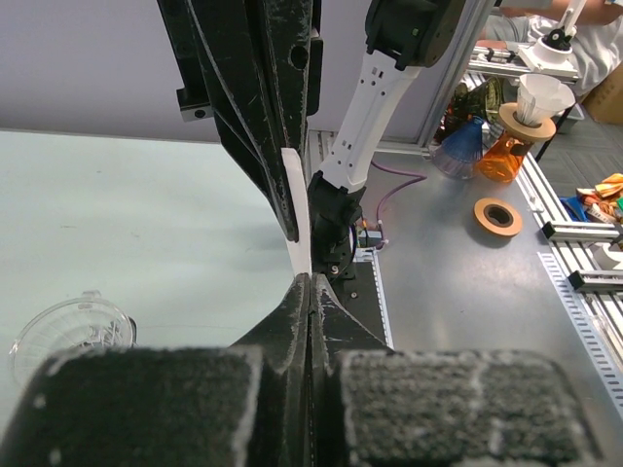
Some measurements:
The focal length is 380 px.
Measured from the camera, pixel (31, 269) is 59.5 cm away.
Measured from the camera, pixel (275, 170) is 17.3 cm away.
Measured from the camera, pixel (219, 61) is 15.2 cm away.
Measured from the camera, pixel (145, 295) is 59.3 cm away.
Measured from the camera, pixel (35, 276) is 58.9 cm away.
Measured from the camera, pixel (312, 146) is 87.3 cm away.
